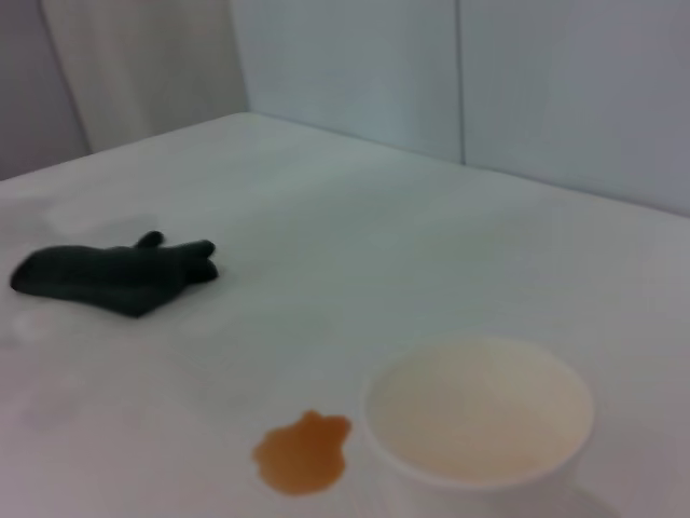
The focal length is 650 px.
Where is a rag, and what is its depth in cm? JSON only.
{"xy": [113, 275], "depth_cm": 44.6}
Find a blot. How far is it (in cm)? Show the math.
Pixel: (304, 451)
Opposite edges: (262, 478), (351, 431)
Size in the image = sqrt((351 - 262)**2 + (478 - 431)**2) = 101 px
True size ~ 4.9 cm
Depth = focal length * true size / size in the image = 650 * 4.9 / 101 = 31.5 cm
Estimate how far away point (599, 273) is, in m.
0.432
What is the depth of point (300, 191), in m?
0.618
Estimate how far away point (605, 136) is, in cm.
50.3
